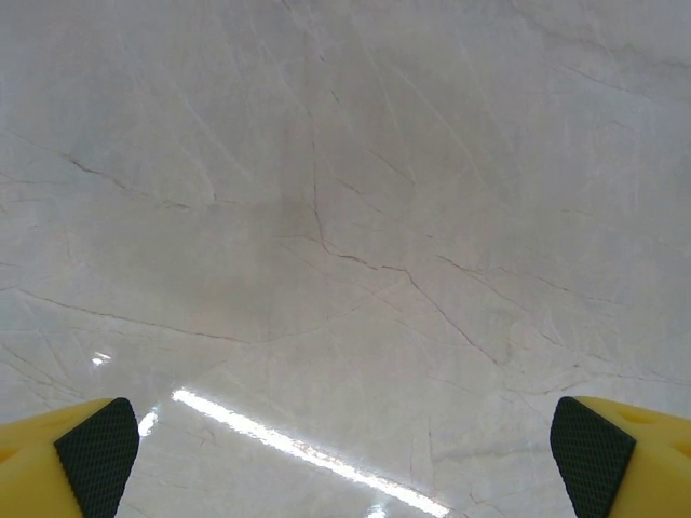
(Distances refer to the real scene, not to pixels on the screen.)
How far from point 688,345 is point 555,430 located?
157 millimetres

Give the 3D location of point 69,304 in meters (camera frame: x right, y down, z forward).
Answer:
(-0.105, 0.017, 0.163)

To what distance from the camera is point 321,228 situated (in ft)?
0.57

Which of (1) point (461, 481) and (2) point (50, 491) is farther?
(1) point (461, 481)

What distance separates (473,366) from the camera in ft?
0.61

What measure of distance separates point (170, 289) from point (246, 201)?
0.152 feet

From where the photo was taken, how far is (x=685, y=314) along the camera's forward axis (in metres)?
0.20

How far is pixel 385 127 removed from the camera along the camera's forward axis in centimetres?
17.2

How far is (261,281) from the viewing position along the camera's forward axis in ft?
0.56

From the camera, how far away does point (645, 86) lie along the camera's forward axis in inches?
7.25

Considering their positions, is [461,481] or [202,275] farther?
[461,481]

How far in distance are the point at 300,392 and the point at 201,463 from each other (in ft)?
0.17

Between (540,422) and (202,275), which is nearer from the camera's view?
(202,275)

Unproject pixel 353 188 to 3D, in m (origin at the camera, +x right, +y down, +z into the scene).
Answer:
(0.006, -0.029, 0.173)

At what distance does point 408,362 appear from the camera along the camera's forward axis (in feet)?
0.60

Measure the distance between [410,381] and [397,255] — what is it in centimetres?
5.5

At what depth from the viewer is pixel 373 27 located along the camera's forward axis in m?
0.17
